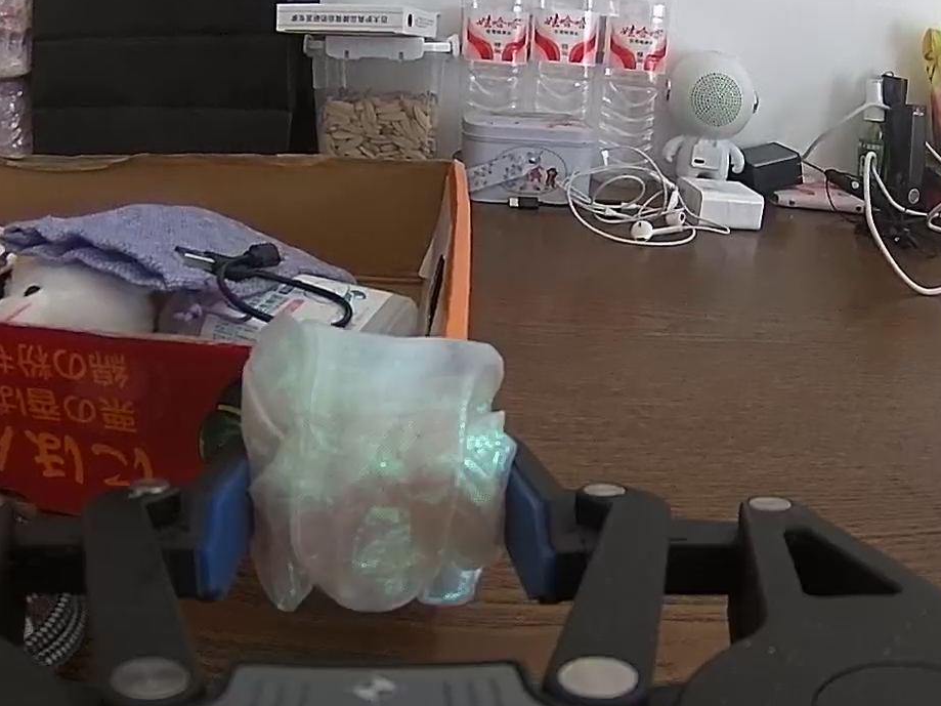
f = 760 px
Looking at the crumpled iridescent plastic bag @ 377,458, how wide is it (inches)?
1.7 in
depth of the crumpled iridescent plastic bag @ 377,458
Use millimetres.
118 mm
